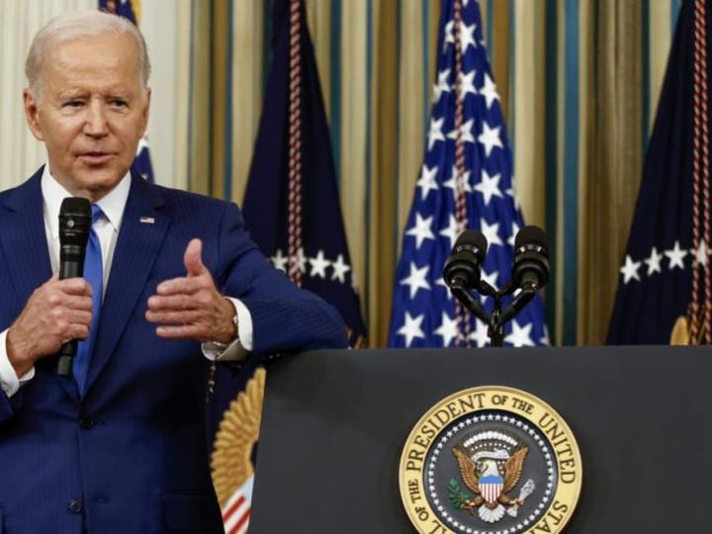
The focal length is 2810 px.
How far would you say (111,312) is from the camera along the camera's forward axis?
506 cm

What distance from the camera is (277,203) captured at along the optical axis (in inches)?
418

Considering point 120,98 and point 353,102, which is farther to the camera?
point 353,102

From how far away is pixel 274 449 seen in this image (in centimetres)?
467

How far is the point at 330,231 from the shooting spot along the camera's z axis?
420 inches

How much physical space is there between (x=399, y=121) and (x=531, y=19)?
2.40 feet

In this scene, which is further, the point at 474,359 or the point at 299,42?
the point at 299,42

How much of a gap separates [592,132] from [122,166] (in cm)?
593

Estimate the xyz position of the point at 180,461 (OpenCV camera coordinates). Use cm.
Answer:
(-32, 35, 511)

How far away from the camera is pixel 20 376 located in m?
4.81

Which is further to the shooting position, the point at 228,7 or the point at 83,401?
the point at 228,7

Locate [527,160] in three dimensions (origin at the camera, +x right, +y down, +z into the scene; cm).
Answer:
(66, -41, 1085)

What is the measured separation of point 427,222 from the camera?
10.3 m

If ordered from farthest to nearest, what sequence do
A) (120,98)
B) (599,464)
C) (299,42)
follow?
1. (299,42)
2. (120,98)
3. (599,464)

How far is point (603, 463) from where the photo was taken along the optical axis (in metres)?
4.33

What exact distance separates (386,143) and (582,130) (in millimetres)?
818

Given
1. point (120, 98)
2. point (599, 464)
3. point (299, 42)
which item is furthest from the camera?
point (299, 42)

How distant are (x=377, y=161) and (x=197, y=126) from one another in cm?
73

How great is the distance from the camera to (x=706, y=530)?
4.18 meters

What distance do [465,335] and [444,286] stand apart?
197 millimetres

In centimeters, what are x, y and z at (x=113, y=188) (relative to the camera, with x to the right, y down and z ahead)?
(-46, -15, 535)

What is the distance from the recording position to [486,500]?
14.1 feet

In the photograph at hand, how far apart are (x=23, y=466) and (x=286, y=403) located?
52cm
